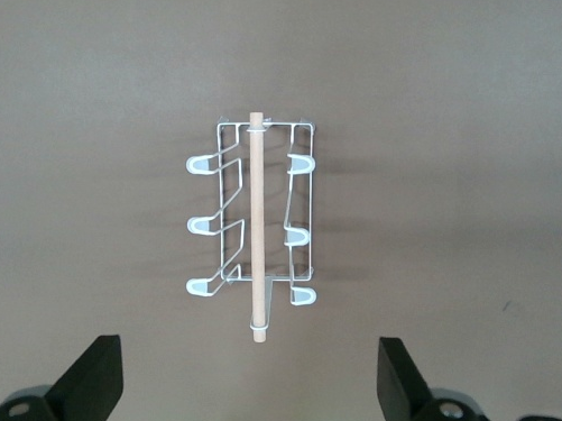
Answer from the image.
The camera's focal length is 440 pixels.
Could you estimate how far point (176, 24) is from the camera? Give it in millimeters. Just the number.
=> 581
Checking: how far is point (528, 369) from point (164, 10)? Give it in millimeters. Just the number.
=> 755
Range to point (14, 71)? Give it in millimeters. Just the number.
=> 599
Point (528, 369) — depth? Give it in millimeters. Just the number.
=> 677
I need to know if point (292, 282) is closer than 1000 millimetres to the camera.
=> yep
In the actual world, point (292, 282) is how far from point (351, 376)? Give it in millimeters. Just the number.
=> 202
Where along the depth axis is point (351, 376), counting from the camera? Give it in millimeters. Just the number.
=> 686
